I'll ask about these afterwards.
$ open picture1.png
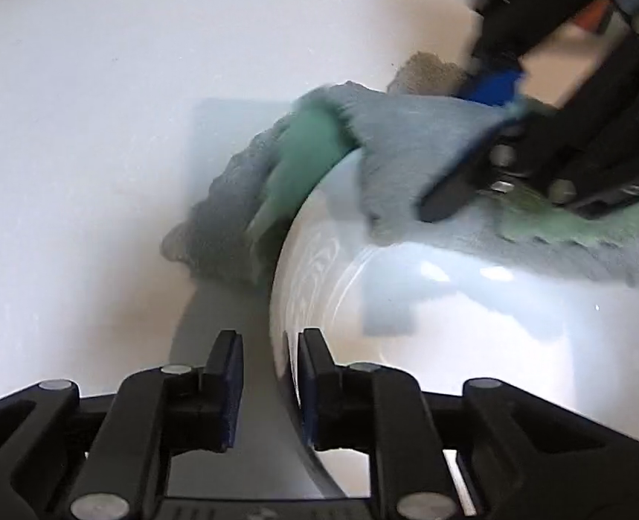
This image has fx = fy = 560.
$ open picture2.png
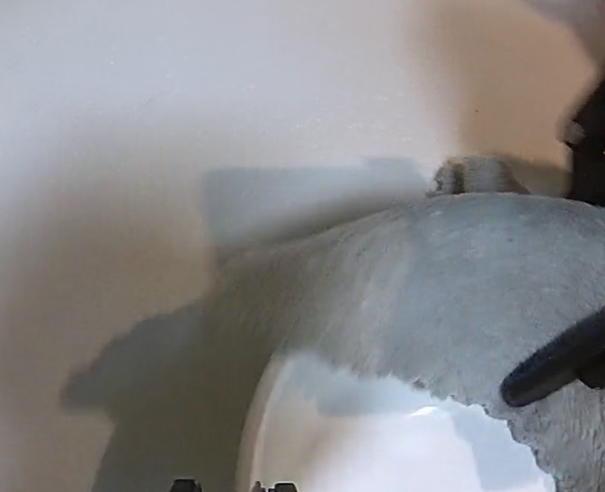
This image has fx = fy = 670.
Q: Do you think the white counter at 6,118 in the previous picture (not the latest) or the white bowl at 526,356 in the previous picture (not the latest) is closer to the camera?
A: white bowl
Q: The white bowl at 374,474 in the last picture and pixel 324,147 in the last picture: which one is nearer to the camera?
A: white bowl at 374,474 in the last picture
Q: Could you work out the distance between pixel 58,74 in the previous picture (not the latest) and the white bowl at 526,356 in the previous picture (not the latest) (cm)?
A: 33.6
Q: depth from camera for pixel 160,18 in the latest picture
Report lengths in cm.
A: 31.4
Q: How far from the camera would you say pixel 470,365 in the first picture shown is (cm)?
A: 24.1
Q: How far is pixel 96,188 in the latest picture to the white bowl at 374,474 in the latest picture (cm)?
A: 15.1
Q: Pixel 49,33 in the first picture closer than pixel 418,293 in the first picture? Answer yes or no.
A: no
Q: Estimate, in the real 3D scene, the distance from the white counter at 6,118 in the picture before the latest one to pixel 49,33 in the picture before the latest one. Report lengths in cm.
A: 9.1
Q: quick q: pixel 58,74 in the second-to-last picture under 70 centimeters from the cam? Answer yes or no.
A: yes
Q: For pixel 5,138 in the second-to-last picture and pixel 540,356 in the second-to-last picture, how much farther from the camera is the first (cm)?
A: 5.8
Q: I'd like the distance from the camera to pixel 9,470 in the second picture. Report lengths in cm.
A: 19.3
